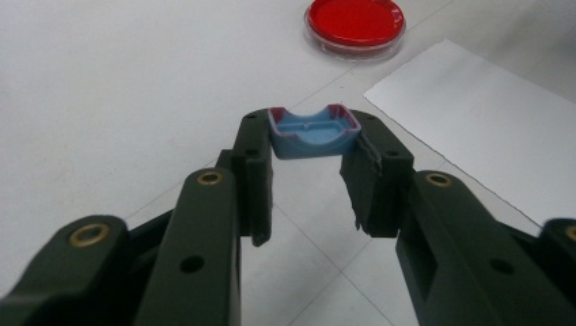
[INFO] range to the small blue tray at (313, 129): 8.0 cm
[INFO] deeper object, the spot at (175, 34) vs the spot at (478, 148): the spot at (175, 34)
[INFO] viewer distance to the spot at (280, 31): 24.5 cm
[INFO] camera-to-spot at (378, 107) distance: 19.6 cm
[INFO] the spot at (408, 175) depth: 6.5 cm
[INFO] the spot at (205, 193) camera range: 6.6 cm
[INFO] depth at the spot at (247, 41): 23.8 cm
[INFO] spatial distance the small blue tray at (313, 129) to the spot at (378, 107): 13.1 cm
